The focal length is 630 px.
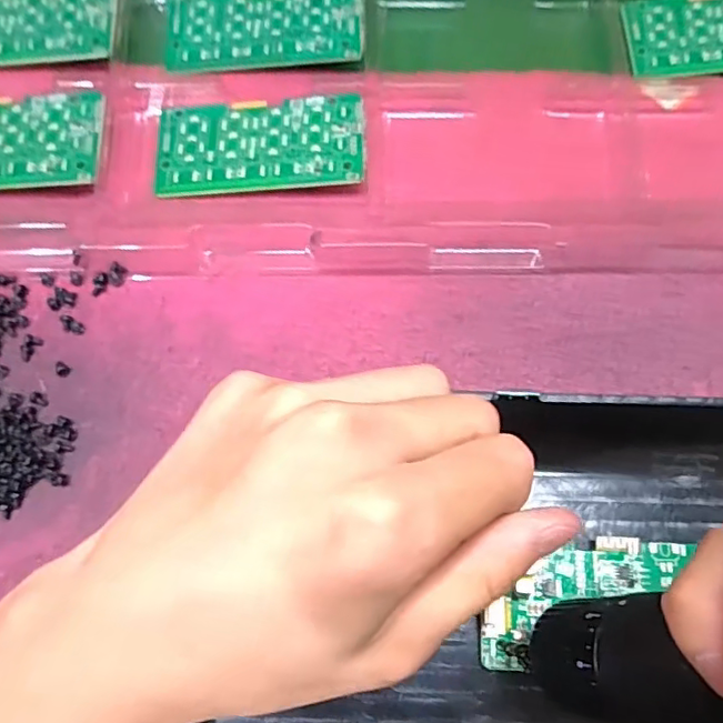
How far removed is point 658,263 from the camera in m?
0.291

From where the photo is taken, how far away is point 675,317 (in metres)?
0.283

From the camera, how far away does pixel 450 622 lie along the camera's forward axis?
5.73 inches

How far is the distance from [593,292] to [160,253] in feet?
0.637

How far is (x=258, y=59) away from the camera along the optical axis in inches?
12.85

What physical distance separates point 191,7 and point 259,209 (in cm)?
11.7

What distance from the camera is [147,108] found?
313mm

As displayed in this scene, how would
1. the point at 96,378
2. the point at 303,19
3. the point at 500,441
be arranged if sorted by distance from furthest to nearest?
1. the point at 303,19
2. the point at 96,378
3. the point at 500,441

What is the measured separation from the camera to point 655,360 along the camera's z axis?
27.4 cm

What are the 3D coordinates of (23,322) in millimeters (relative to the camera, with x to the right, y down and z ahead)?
(-144, -14, 274)

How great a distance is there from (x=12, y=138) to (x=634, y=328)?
0.290 m

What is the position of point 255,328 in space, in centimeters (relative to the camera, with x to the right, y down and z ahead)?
(-4.6, -1.2, 27.8)

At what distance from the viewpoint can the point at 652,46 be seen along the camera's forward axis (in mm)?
338

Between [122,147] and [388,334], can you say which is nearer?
[388,334]

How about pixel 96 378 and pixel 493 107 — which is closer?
pixel 96 378

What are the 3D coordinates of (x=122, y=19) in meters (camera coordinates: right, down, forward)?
(-0.113, -0.158, 0.328)

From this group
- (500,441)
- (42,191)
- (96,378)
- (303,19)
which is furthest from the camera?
(303,19)

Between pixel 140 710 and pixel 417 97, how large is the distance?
28.7 cm

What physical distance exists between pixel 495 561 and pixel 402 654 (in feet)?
0.106

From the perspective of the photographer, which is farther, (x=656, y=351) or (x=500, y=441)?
(x=656, y=351)

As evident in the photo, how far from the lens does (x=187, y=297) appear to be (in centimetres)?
28.3

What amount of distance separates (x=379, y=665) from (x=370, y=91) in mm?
258

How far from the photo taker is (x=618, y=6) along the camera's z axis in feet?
1.135
